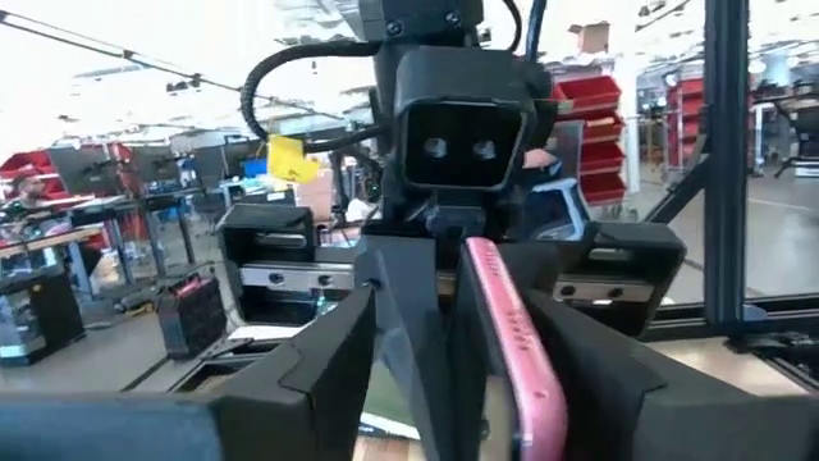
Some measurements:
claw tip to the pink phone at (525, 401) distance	0.05 metres
